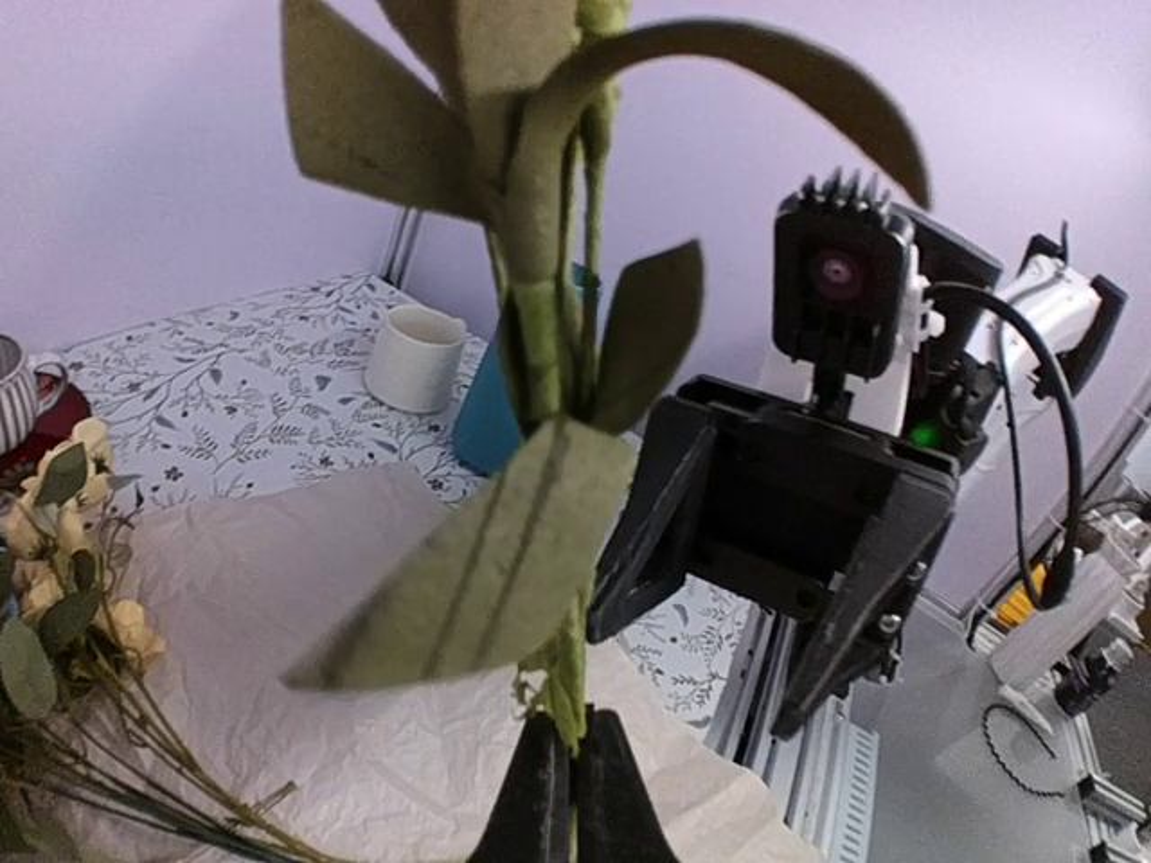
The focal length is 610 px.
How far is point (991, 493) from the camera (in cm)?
66.7
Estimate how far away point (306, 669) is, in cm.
35.1
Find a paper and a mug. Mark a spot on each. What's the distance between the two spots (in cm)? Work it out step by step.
Paper: at (245, 579), depth ~ 38.8 cm
Mug: at (418, 351), depth ~ 60.5 cm
Gap in the image plane ~ 20.1 cm
Depth gap = 60.5 - 38.8 = 21.7 cm
Distance = sqrt(gap in the image plane**2 + depth gap**2) = sqrt(20.1**2 + 21.7**2) = 29.6 cm
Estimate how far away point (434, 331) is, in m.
0.67
